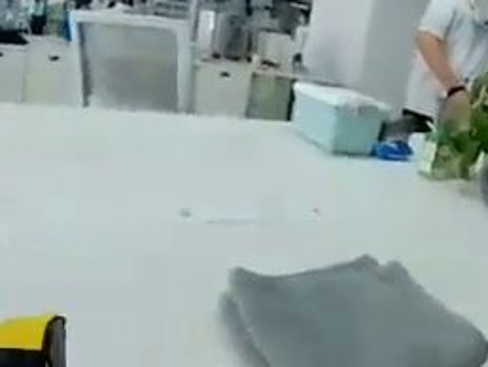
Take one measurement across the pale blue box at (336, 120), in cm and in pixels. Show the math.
Actual size ≈ 25.1 cm
Edges: (291, 113), (381, 128)
Apparent size = sqrt((381 - 291)^2 + (128 - 113)^2) = 91 px
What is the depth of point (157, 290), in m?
0.34
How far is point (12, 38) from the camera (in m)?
2.08
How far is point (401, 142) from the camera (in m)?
1.04
